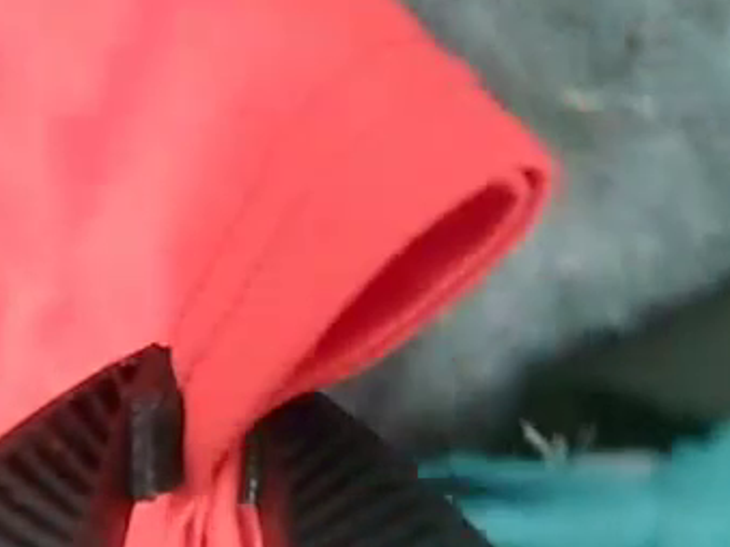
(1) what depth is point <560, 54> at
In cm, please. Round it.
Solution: Around 15cm.
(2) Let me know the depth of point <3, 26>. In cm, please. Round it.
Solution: About 13cm.
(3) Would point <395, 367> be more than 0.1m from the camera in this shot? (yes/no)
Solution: Yes.
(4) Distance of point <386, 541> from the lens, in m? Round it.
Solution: Close to 0.10m.
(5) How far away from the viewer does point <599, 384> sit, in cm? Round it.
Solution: Looks like 17cm.
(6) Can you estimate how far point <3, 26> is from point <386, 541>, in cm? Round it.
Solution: approx 9cm
